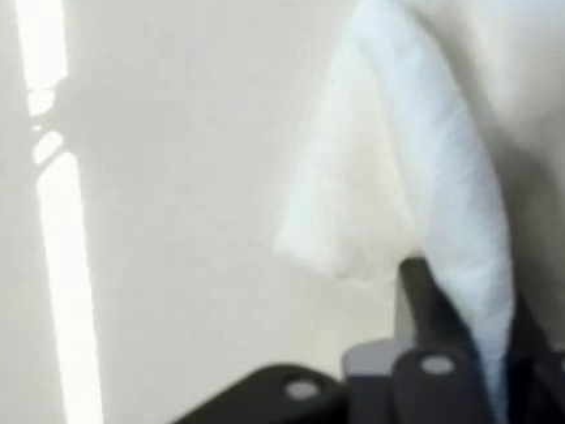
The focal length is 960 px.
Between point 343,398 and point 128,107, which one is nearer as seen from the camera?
point 343,398

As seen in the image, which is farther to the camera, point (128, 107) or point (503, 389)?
point (128, 107)

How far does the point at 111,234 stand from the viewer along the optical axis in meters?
0.195

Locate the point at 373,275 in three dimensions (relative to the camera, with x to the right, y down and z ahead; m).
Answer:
(0.017, 0.012, 0.180)

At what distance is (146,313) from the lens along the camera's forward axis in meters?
0.200

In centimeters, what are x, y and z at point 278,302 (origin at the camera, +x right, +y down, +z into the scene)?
(-0.1, 1.8, 19.1)

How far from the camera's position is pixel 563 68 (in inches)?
6.14

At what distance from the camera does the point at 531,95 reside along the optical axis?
159 mm

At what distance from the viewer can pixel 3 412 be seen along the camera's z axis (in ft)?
0.729

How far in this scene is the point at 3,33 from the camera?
0.185 metres

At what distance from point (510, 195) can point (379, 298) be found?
3.3 cm

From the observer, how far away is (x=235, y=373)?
20.0 cm

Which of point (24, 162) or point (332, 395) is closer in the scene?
point (332, 395)

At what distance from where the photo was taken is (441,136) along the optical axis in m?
0.157

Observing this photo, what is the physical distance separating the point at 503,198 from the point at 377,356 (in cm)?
4.2

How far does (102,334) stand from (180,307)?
0.81 inches

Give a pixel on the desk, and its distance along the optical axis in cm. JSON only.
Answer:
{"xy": [192, 112], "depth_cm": 18.1}

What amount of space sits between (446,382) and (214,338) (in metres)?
0.083
